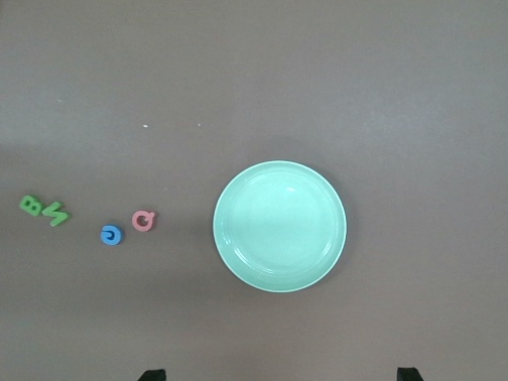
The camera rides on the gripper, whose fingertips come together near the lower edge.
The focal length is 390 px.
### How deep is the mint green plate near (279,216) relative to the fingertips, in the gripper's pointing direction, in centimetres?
The mint green plate near (279,216): 44.1 centimetres.

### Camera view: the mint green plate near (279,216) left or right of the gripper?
For the mint green plate near (279,216), it's left.

